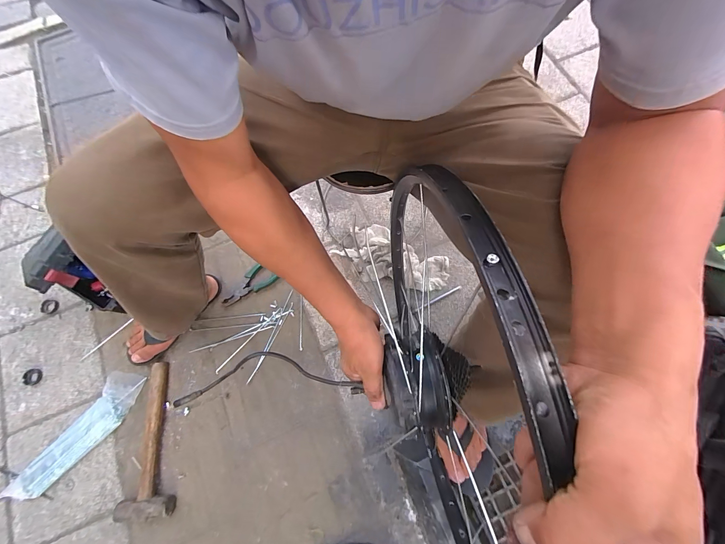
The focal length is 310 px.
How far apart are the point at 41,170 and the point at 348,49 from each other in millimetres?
1184

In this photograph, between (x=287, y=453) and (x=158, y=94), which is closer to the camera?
(x=158, y=94)

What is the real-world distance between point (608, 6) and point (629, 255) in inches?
6.70

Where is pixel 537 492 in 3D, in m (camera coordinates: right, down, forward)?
(0.108, 0.137, 0.192)

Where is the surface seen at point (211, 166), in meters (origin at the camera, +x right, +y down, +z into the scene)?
(-0.148, -0.103, 0.301)

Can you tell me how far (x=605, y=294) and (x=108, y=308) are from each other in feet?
2.92

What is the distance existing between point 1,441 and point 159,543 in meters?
0.43

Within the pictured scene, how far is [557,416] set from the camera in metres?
0.18

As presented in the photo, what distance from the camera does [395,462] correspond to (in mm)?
669

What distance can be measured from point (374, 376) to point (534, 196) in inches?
11.27

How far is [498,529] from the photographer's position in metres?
0.67

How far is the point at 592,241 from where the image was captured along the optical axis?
0.783 feet

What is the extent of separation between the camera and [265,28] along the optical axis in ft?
0.70

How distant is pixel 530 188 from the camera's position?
326mm

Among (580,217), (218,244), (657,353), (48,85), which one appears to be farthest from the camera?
(48,85)

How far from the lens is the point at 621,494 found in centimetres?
14.0

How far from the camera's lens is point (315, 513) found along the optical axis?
0.65 metres

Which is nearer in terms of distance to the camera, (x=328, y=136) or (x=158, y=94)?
(x=158, y=94)

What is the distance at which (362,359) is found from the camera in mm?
407

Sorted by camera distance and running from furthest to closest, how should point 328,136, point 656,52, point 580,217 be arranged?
point 328,136
point 580,217
point 656,52

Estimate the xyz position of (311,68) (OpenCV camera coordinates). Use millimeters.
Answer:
(-44, -173, 263)

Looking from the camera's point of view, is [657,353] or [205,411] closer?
[657,353]

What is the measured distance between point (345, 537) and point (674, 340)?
708 mm
